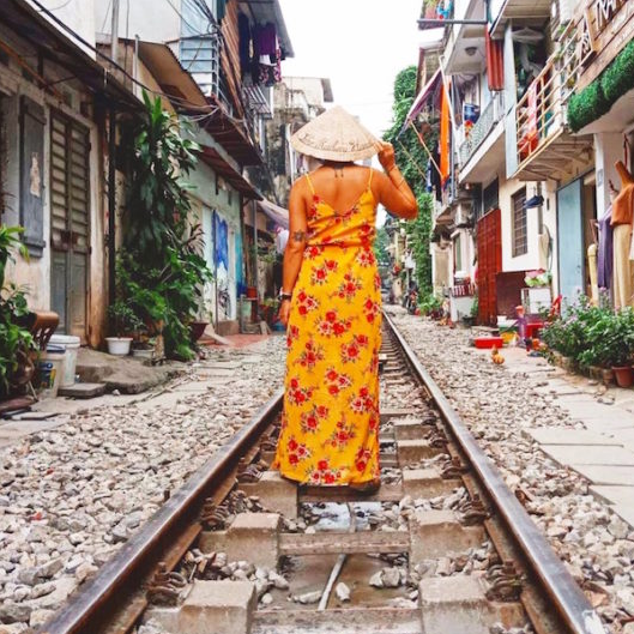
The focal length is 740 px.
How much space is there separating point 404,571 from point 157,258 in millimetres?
8818

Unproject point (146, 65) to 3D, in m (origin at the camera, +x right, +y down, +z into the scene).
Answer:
(-2.96, -4.39, 12.99)

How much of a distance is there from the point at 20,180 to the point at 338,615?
6.92 meters

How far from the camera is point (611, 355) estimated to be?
7.47 metres

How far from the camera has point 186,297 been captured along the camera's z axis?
1090 centimetres

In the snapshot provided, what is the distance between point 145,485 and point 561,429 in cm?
304

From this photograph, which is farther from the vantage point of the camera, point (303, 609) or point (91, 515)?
point (91, 515)

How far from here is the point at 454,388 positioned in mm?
7836

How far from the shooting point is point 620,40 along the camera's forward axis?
8.26 m

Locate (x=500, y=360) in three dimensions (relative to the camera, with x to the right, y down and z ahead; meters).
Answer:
(2.52, 0.59, 10.14)

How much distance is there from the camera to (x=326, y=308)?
352cm

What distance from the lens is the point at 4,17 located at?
24.3ft

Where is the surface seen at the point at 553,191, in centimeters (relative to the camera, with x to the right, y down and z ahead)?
(462, -246, 1443)

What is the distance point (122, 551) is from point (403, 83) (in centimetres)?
3328

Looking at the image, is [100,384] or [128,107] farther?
[128,107]

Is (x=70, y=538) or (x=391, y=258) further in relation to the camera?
(x=391, y=258)

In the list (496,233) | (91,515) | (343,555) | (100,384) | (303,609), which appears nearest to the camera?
(303,609)

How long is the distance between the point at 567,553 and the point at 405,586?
2.05 ft

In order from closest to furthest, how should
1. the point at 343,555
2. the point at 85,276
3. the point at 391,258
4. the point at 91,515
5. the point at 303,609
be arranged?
1. the point at 303,609
2. the point at 343,555
3. the point at 91,515
4. the point at 85,276
5. the point at 391,258

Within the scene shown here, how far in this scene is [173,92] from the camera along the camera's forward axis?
14819 millimetres

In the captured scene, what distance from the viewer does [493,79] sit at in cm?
1590

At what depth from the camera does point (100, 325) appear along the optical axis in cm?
1013

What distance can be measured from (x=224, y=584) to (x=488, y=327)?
14895mm
